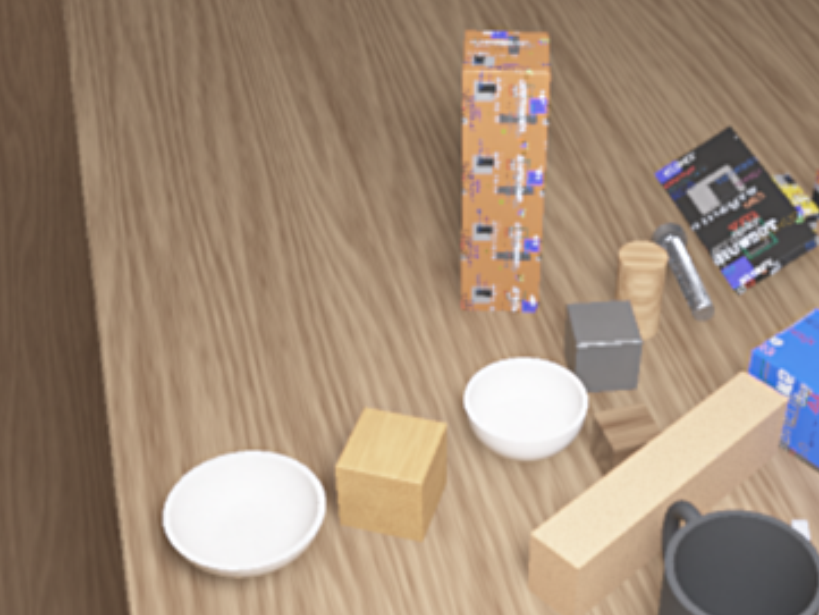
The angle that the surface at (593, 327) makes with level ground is 0 degrees.
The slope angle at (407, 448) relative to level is 0 degrees.
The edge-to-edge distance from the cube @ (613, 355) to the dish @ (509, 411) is 0.5 inches.
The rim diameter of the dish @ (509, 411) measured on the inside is 2.8 inches.
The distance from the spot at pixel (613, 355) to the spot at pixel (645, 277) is 2.5 inches.
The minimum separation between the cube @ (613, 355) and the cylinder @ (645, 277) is 0.4 inches.
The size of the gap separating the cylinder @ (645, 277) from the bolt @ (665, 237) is 0.8 inches.
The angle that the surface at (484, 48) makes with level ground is 0 degrees.
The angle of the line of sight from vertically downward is 51 degrees.
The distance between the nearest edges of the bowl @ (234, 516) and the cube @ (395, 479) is 0.3 inches.
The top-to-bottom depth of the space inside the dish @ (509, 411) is 1.0 inches.
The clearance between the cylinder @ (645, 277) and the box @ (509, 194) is 2.1 inches.
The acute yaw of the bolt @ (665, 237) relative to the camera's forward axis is 7 degrees.
